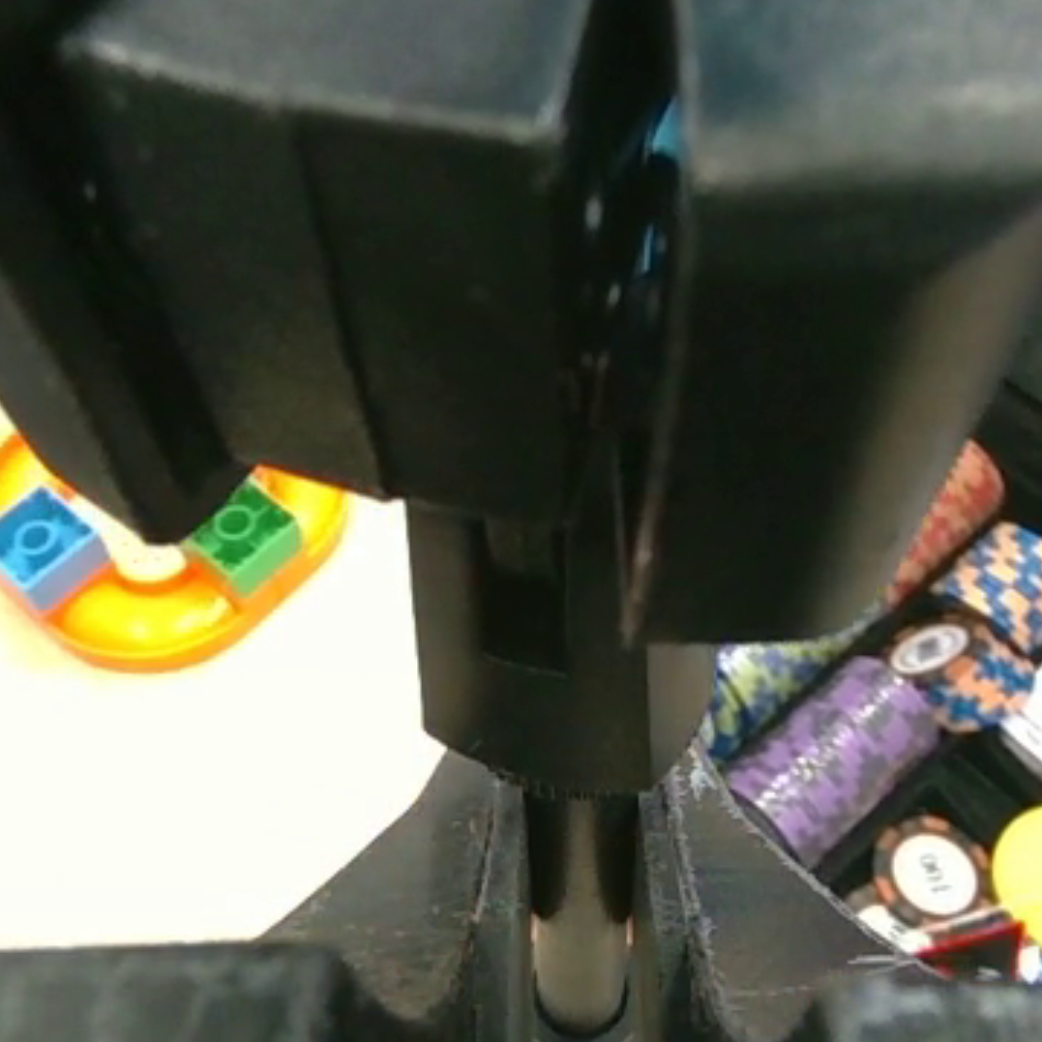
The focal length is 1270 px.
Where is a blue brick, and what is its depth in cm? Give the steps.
Pixel: (39, 547)
Endpoints: (10, 508), (78, 592)
Span in the image = sqrt((78 - 10)**2 + (592 - 508)**2) = 108 px
Actual span ~ 3.8 cm
Depth = focal length * actual span / span in the image = 1270 * 3.8 / 108 = 44.7 cm
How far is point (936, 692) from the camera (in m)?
0.410
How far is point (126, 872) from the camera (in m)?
0.407
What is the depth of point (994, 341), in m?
0.051
